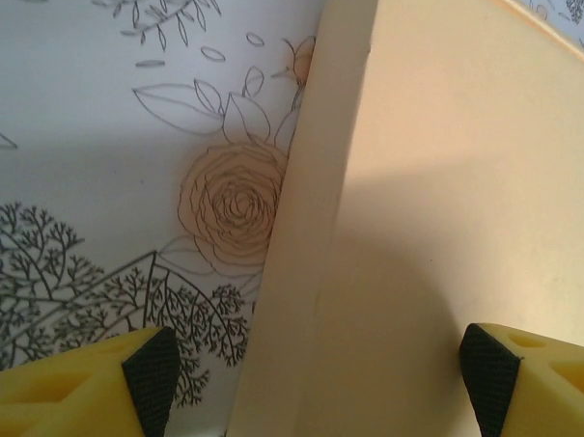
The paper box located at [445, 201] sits 0.048 meters from the gripper's fingertips.
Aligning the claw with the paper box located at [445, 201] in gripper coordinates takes 0.032 meters right and 0.031 meters up.
